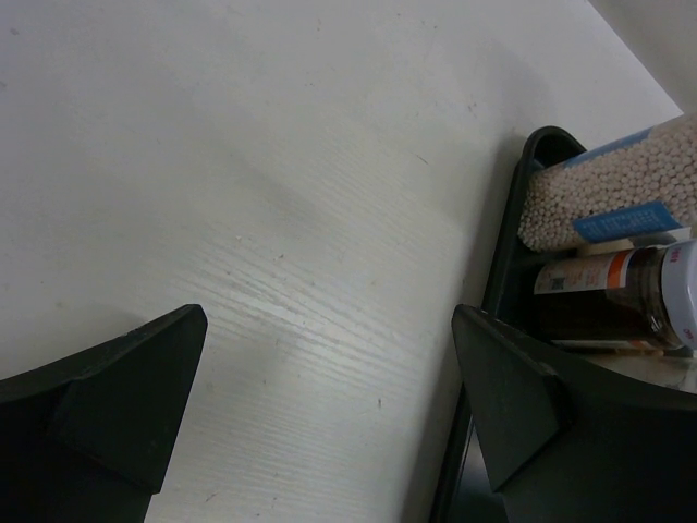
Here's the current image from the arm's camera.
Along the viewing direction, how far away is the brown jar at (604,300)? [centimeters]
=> 25.1
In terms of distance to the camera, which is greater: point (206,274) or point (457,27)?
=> point (457,27)
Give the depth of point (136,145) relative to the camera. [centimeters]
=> 18.4
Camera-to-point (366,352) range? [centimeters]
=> 22.7
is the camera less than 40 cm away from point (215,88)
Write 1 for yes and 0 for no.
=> 1
